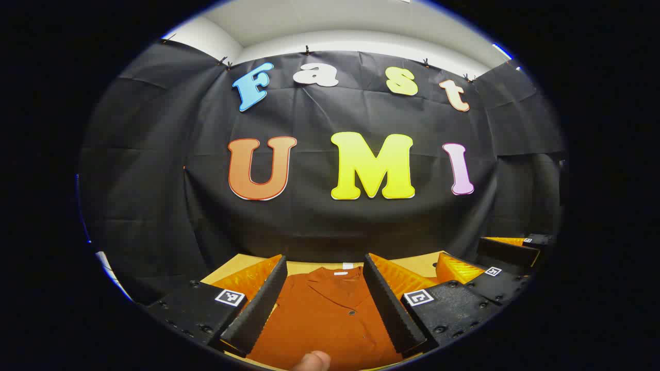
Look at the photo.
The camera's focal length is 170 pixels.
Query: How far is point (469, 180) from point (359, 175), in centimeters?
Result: 65.4 centimeters
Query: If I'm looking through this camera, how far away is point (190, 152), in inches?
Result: 25.5 inches
